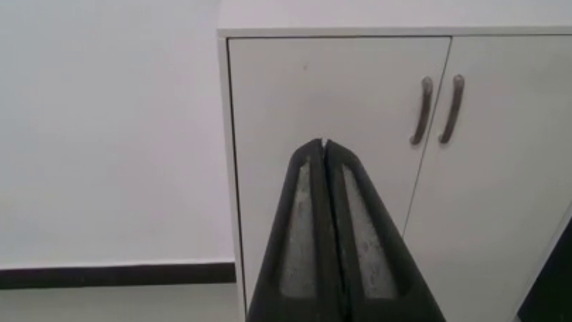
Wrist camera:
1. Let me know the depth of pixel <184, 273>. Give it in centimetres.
About 105.5 centimetres from the camera.
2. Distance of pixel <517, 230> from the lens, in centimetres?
66.6 centimetres from the camera.
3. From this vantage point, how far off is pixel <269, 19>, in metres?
Roughly 0.463 metres.
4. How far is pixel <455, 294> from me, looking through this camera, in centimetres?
I'd estimate 75.5 centimetres.
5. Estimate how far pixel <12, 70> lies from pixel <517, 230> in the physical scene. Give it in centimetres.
It's about 81.4 centimetres.
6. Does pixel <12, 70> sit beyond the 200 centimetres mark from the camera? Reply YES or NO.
NO
